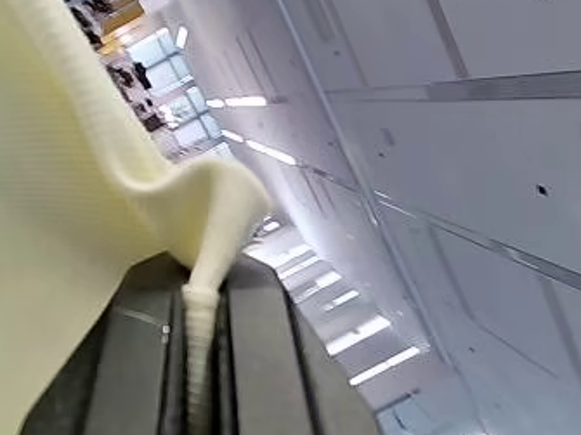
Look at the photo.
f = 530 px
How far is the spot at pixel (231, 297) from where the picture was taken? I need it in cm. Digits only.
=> 7.0
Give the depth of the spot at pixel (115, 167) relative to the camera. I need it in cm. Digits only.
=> 7.7
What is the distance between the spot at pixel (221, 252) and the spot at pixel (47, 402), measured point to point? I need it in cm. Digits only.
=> 3.0
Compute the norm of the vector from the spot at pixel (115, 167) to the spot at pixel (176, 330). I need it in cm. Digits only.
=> 2.7
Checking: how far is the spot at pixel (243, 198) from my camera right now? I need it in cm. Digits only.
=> 7.6
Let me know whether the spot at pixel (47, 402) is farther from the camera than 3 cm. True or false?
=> True
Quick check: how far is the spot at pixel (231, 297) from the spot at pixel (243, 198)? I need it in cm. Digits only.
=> 1.5
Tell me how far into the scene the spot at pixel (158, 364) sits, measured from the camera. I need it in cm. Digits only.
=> 6.2
